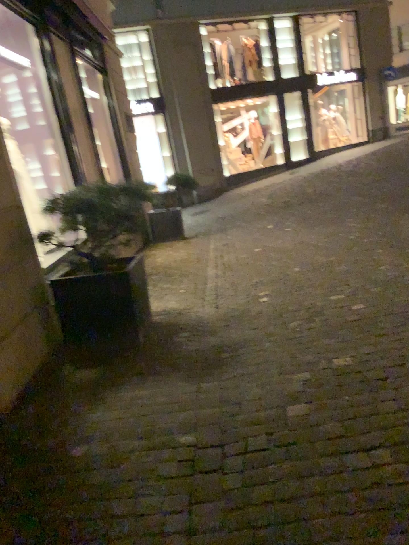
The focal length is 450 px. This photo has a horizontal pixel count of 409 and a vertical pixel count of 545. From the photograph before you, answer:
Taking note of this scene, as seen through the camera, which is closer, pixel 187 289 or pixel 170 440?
pixel 170 440

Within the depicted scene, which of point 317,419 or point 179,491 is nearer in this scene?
point 179,491

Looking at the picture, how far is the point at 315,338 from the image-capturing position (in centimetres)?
295

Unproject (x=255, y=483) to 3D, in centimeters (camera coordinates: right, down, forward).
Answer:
(20, 85, 178)

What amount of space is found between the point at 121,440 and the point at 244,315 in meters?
1.74

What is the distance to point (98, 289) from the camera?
11.1 feet

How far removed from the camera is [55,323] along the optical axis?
11.5ft

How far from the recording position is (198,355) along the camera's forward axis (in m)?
3.13

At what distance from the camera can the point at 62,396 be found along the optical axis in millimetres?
2816

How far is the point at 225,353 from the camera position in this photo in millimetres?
3074

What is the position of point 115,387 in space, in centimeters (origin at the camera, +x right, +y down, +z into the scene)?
(-55, 76, 283)

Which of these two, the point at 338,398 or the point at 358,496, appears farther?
the point at 338,398

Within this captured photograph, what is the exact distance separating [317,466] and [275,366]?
3.12 feet

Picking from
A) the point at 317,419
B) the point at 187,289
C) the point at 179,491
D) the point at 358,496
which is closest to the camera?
the point at 358,496

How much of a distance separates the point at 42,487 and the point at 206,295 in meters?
2.70

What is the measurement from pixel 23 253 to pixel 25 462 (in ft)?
5.00

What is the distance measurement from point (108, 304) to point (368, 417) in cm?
204

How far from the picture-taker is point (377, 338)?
272cm

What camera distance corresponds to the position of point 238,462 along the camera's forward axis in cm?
193

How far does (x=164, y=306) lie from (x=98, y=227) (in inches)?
50.8

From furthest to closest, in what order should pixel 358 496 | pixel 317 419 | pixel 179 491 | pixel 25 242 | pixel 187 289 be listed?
pixel 187 289 > pixel 25 242 > pixel 317 419 > pixel 179 491 > pixel 358 496

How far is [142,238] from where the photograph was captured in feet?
11.3

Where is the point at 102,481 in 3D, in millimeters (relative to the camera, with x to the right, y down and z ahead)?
(-436, 924, 1950)
